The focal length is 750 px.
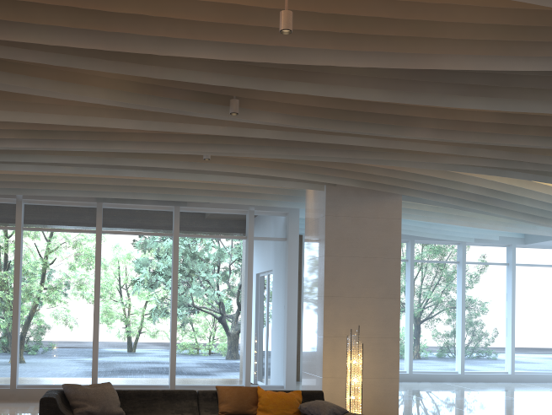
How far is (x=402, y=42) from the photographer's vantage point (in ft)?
19.3

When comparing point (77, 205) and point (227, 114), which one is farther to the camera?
point (77, 205)

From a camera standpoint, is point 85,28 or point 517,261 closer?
point 85,28

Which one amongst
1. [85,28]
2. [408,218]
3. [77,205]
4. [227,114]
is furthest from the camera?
[408,218]

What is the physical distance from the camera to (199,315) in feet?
44.8

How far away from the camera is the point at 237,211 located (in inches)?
551

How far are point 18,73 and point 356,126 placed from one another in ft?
11.1

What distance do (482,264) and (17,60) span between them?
49.2ft

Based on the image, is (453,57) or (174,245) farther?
(174,245)

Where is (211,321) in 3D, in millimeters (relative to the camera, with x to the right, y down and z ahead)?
(-1186, 2111, 13685)

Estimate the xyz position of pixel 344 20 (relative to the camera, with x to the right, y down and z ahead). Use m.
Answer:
(0.50, -1.37, 5.72)

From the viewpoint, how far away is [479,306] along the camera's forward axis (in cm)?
1903

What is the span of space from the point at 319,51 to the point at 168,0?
122 centimetres

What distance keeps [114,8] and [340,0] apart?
1.62 m

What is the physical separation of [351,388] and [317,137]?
3.90m

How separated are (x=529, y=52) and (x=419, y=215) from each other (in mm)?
9205

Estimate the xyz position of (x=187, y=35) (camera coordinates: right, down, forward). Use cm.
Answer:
(-65, -125, 564)

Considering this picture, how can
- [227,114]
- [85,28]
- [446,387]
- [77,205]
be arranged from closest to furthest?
[85,28], [227,114], [77,205], [446,387]

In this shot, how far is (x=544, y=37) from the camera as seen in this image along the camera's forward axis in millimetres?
5827

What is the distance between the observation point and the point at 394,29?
5.76m

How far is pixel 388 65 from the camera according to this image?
5.96m

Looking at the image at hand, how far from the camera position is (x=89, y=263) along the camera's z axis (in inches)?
526

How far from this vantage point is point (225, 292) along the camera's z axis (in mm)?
13817
